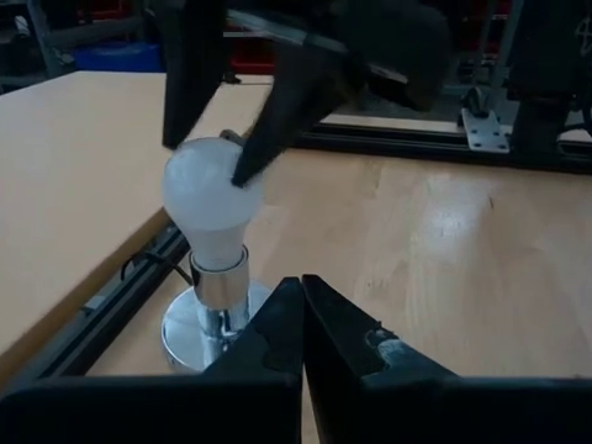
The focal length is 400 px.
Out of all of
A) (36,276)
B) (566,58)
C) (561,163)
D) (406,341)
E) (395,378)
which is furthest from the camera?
(561,163)

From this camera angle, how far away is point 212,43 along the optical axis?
23.7 centimetres

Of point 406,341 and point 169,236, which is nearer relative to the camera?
point 406,341

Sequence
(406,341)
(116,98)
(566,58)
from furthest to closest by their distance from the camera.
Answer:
1. (116,98)
2. (566,58)
3. (406,341)

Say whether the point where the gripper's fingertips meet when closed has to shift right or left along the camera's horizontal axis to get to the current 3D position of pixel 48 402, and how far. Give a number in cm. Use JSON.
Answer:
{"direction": "left", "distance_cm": 2.3}

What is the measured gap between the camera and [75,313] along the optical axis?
1.102ft

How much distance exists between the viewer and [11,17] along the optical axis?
10.083 feet

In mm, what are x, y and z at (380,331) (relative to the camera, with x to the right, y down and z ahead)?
(15, 20, 74)

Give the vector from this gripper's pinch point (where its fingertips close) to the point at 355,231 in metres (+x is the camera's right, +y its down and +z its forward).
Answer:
(0.062, -0.010, 0.328)

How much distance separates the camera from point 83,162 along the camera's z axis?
586mm

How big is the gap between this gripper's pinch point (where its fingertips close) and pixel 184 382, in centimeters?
7.6

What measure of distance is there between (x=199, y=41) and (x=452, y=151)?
1.465 ft

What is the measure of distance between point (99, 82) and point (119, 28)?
2.776m

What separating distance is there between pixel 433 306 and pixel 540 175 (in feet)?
1.056

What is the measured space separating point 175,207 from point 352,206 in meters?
0.283

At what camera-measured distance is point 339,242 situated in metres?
0.419

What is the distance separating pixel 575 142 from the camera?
583 mm

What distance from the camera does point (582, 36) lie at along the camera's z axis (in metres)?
0.465

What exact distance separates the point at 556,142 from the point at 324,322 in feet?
1.954

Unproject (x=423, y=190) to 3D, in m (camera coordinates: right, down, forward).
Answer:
(0.159, -0.039, 0.514)

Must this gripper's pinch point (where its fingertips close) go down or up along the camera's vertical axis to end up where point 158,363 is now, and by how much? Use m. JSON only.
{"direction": "down", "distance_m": 0.084}

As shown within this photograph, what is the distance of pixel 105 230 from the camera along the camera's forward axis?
0.423m

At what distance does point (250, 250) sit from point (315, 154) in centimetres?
25.8

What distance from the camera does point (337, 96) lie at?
0.203 m

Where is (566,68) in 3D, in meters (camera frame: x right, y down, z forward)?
(0.312, -0.178, 0.485)

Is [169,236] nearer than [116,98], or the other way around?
[169,236]

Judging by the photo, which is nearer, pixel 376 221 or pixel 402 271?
pixel 402 271
